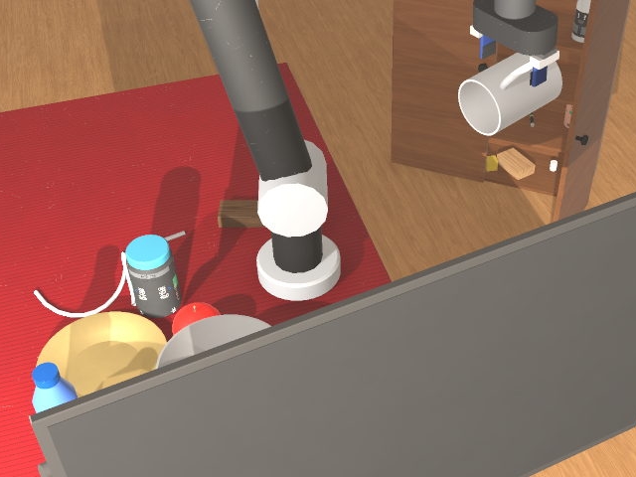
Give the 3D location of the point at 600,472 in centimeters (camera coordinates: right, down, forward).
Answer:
(63.4, 52.5, 203.7)

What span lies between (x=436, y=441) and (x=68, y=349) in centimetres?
63.2

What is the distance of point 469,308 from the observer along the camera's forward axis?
75.5 centimetres

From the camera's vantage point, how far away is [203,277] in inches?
55.19

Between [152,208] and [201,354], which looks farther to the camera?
[152,208]

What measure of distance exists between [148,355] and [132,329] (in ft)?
0.176

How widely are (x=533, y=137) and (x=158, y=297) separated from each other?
5.497ft

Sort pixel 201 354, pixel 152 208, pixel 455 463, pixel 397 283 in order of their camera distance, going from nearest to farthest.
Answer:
pixel 201 354
pixel 397 283
pixel 455 463
pixel 152 208

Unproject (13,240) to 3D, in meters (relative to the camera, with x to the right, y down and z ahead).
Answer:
(-0.493, 0.004, 1.484)

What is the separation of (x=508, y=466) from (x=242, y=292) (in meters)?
0.544

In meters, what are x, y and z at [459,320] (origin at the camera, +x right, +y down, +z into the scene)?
(0.118, 0.068, 0.759)

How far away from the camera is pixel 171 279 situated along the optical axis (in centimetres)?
130.6

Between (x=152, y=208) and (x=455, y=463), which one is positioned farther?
(x=152, y=208)

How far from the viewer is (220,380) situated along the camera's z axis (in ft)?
2.207

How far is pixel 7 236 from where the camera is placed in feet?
4.900

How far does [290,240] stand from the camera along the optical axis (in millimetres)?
1308

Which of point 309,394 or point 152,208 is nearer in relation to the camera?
point 309,394

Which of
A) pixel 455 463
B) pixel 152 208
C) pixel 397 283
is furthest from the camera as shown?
pixel 152 208

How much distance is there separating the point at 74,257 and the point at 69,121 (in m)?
0.390

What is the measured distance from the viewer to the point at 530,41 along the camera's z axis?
1.078 metres

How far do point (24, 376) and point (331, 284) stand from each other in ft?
1.487

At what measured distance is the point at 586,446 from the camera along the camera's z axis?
3.327 feet

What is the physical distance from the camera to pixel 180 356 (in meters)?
1.211
